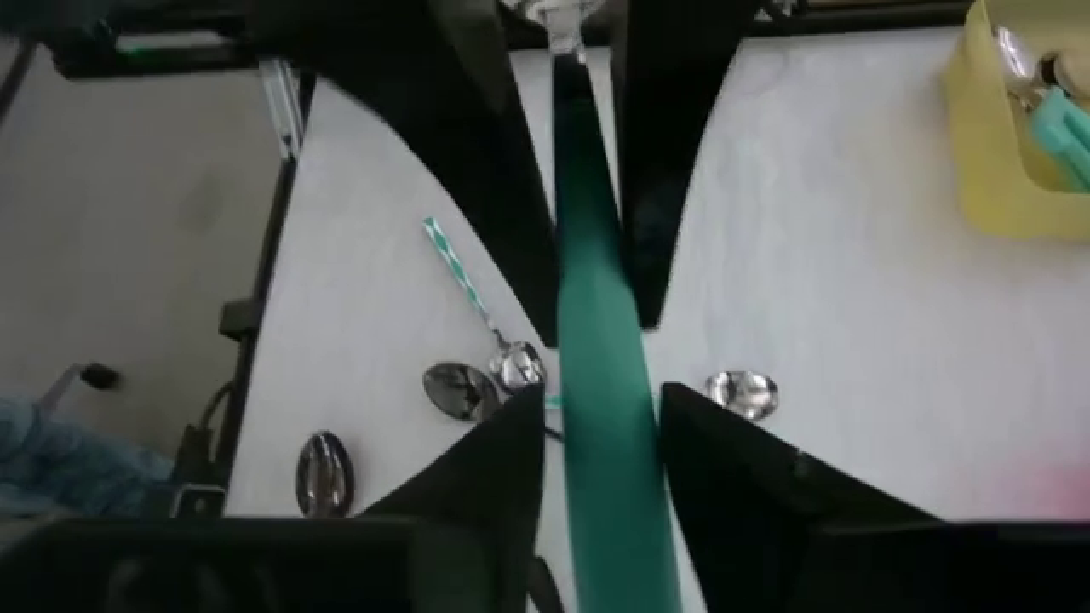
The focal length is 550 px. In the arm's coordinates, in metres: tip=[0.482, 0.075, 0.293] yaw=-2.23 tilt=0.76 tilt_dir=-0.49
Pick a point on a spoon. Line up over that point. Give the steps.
Spoon: pixel (460, 390)
Going straight down, the gripper lands at: (600, 403)
Error right in the picture ≈ -0.115 m
Error up in the picture ≈ 0.069 m
Picture right, in the arm's axes = (cos(yaw), sin(yaw)) = (cos(-2.23), sin(-2.23)) = (-0.612, -0.790)
Picture up, in the arm's axes = (-sin(yaw), cos(yaw)) = (0.790, -0.612)
Move = error right × picture right + error up × picture up = -0.115 × (-0.612, -0.790) + 0.069 × (0.790, -0.612) = (0.125, 0.049) m
New position = tip + move = (0.482, 0.075) + (0.125, 0.049) = (0.607, 0.124) m
Distance to move = √(0.125² + 0.049²) = 0.134 m
Lined up to begin with (within 0.02 m)? 0.134 ≥ 0.02, so no
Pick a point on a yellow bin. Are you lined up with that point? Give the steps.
Yellow bin: pixel (1019, 201)
Going straight down, the gripper lands at: (600, 403)
Error right in the picture ≈ 0.275 m
Error up in the picture ≈ 0.184 m
Picture right, in the arm's axes = (cos(yaw), sin(yaw)) = (cos(-2.23), sin(-2.23)) = (-0.612, -0.790)
Picture up, in the arm's axes = (-sin(yaw), cos(yaw)) = (0.790, -0.612)
Move = error right × picture right + error up × picture up = 0.275 × (-0.612, -0.790) + 0.184 × (0.790, -0.612) = (-0.023, -0.330) m
New position = tip + move = (0.482, 0.075) + (-0.023, -0.330) = (0.459, -0.255) m
Distance to move = √((-0.023)² + (-0.330)²) = 0.331 m
Lined up (within 0.02 m)? 0.331 ≥ 0.02, so no
